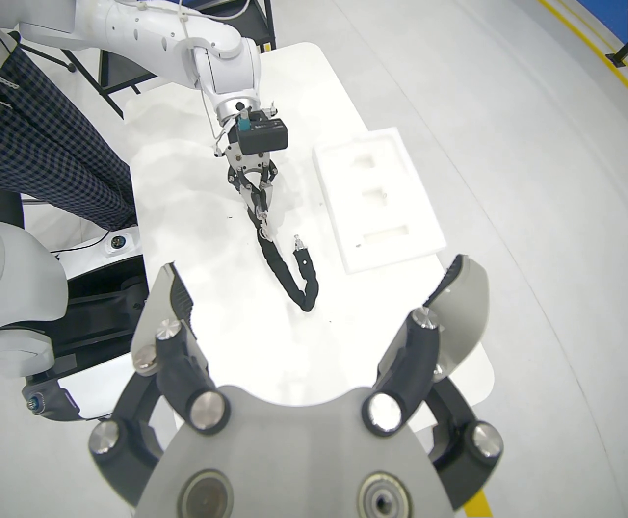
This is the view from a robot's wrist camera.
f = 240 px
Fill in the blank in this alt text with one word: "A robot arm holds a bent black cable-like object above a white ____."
Table
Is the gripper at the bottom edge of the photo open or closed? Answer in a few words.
It is open
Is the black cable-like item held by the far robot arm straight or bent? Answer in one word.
Bent
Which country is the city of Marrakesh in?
Marrakesh is in Morocco.
Which is nearest the camera out of the spot seen at x=264, y=231 and point x=449, y=142?
The spot seen at x=264, y=231.
